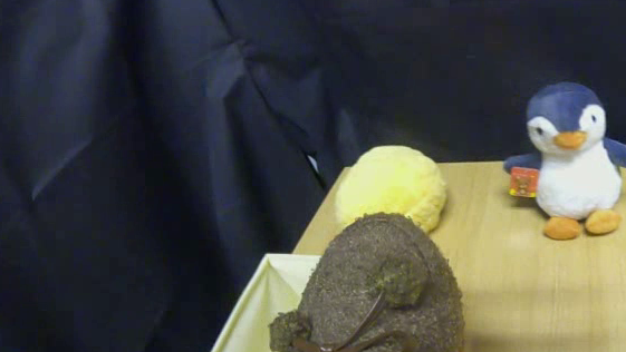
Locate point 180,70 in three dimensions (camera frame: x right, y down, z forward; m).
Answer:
(-0.335, -0.282, 0.804)

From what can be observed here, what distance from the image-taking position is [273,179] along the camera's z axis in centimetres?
97.4

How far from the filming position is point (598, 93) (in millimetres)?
472

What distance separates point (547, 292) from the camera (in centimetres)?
34.1

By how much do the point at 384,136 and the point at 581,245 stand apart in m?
0.58

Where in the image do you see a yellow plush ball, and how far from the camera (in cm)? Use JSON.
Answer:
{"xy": [392, 184], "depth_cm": 47.0}

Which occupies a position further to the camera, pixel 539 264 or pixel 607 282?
pixel 539 264

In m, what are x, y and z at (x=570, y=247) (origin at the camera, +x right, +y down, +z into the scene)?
(0.324, 0.104, 0.374)

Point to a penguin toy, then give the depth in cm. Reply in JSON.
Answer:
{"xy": [574, 162], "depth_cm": 35.5}

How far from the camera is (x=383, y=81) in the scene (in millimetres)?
759

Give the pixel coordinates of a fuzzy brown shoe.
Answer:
(368, 334)

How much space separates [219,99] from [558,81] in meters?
0.72

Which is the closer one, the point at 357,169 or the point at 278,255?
the point at 278,255

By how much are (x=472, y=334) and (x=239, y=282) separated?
73.1cm

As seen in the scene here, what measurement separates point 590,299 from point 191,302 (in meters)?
0.80

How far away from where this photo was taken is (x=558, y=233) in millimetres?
388

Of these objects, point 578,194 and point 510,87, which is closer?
point 578,194

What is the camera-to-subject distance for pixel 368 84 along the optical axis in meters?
0.79

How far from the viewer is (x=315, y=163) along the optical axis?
102.9 centimetres

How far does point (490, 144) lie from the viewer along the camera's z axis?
69.4cm
